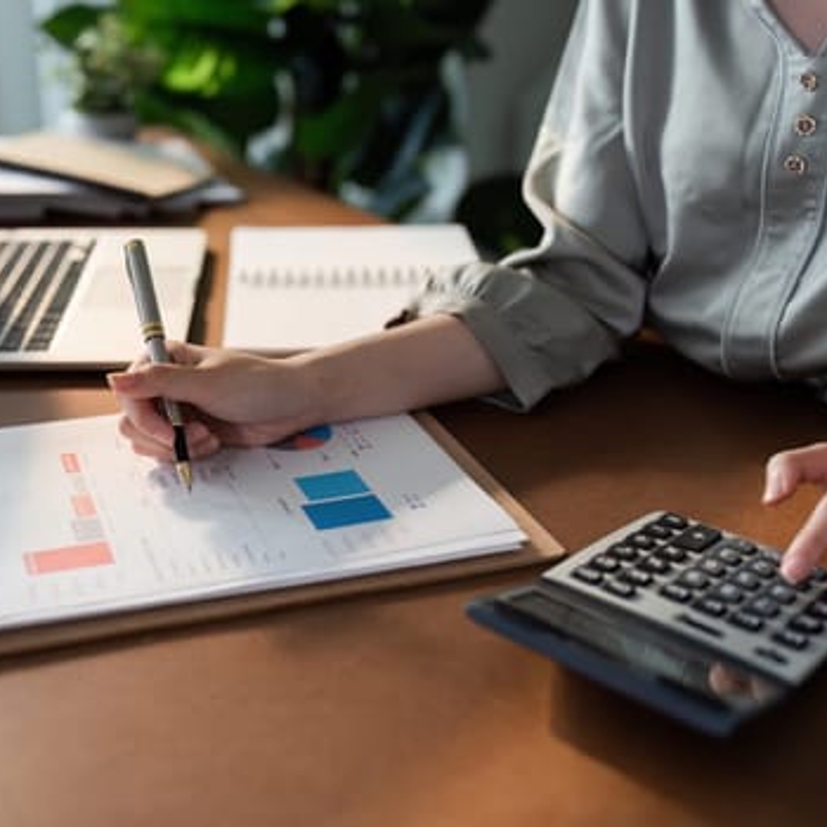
How far is the calculator from me, looking through this camera, in inches?

29.2

how far is it the clipboard @ column 183, row 610 to the spiral notebook @ column 329, row 279
Report lengths in inches.

15.4

Please report the distance between the lens and the spiral notebook. Report lengths in inches.

44.3

Guess how far the laptop keyboard is from the lens. Report lengths in inches.

42.6

For the log: distance between point column 814, row 603 and the pen @ column 157, row 346, in inches?

13.3

Pick the farther one: the clipboard or point column 565, row 334.

point column 565, row 334

Which of point column 95, row 454 and point column 814, row 603 is at the greater distance from the camera?

point column 95, row 454

distance camera the pen @ column 157, row 346
Report lengths in inches.

35.2

